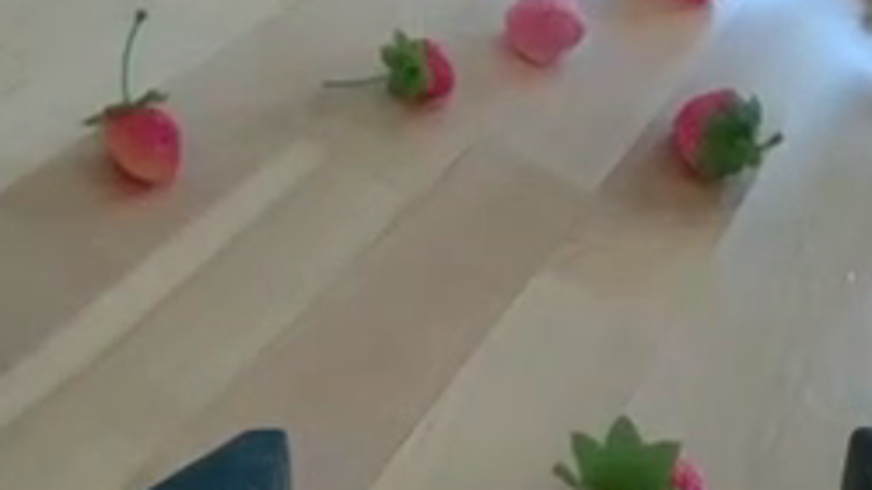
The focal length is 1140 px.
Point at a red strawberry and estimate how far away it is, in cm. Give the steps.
Position in the image: (719, 120)
Opposite edges: (680, 157), (761, 109)
Apparent size = sqrt((761 - 680)**2 + (157 - 109)**2) = 94 px
Actual size ~ 3.5 cm
Distance = focal length * actual size / apparent size = 1140 * 3.5 / 94 = 42.4 cm
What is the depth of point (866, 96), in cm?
53.5
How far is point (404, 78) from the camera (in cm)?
42.3
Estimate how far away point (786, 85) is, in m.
0.521
